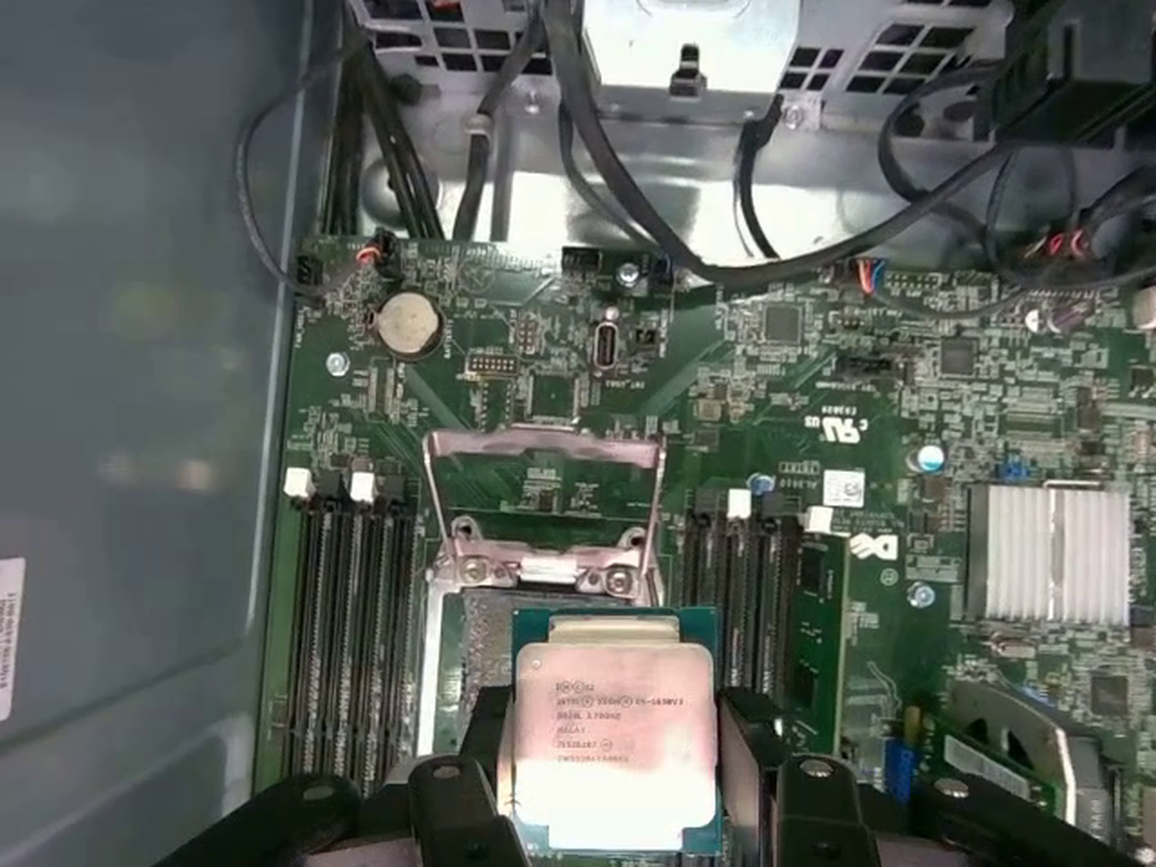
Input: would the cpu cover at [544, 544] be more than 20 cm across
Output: no
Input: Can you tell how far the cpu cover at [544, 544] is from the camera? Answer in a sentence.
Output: The depth of the cpu cover at [544, 544] is 0.233 m.
